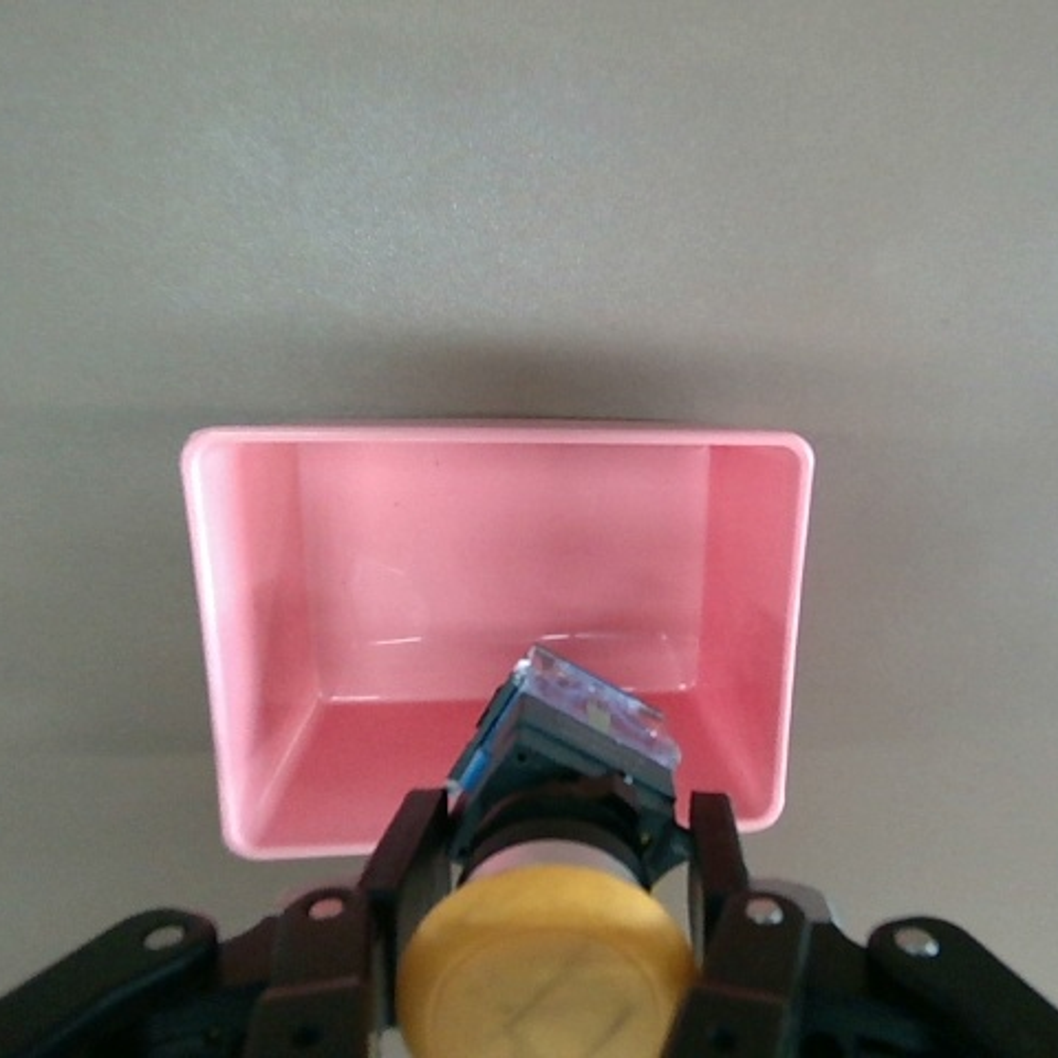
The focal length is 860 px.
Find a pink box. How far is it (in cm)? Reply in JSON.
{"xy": [499, 616], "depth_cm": 28.0}
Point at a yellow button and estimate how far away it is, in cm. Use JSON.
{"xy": [547, 953], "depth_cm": 10.4}
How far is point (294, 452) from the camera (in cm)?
25.4
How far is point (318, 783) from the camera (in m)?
0.244
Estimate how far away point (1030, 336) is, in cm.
28.4
